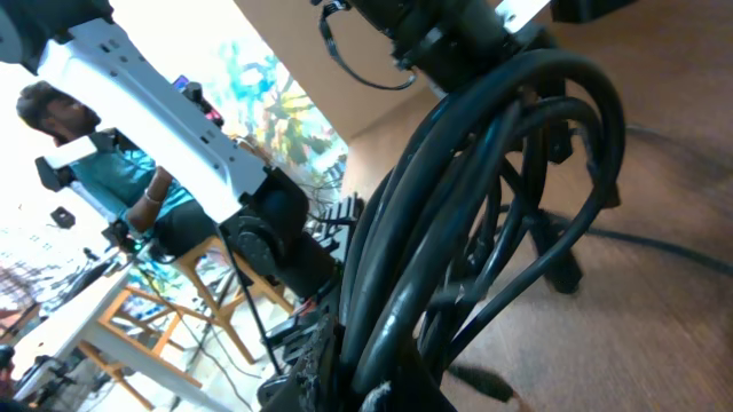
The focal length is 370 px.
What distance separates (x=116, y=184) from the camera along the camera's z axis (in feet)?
5.069

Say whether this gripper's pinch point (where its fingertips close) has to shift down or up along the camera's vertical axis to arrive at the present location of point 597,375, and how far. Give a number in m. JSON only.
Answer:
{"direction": "down", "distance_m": 0.070}

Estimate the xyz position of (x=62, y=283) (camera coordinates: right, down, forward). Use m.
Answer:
(-1.653, 0.433, 2.022)

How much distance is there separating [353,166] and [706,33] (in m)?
0.557

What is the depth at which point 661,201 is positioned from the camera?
0.283 meters

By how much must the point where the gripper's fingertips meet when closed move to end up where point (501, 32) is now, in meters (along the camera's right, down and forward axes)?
(0.079, -0.133, 0.117)

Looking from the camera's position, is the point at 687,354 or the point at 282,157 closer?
the point at 687,354

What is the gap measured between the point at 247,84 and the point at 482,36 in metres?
2.562

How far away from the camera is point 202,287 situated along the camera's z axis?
2004mm

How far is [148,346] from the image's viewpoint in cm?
244.1

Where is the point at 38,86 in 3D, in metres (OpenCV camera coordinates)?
(-1.263, -0.459, 1.431)

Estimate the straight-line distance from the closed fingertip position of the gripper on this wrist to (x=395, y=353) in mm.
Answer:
23

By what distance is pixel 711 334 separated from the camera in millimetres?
206

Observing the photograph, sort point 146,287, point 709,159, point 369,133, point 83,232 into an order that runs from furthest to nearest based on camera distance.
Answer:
1. point 146,287
2. point 83,232
3. point 369,133
4. point 709,159

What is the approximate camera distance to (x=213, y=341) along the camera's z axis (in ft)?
7.894

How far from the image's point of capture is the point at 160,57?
2.452 meters

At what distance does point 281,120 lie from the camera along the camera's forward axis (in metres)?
2.624

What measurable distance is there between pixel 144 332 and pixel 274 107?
1826 millimetres

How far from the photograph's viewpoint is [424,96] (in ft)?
2.728

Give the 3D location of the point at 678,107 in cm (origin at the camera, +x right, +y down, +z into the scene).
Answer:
(29.4, -9.1, 34.3)

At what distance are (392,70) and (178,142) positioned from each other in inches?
24.00

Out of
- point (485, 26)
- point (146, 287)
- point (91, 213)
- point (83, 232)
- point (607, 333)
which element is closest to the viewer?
point (485, 26)

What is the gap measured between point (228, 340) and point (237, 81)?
1.691m

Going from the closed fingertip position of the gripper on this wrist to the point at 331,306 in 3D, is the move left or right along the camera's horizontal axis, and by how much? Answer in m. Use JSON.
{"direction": "left", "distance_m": 0.035}

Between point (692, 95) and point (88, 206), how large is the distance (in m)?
1.761

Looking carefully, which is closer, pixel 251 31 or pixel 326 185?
pixel 251 31

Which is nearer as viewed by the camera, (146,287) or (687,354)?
(687,354)
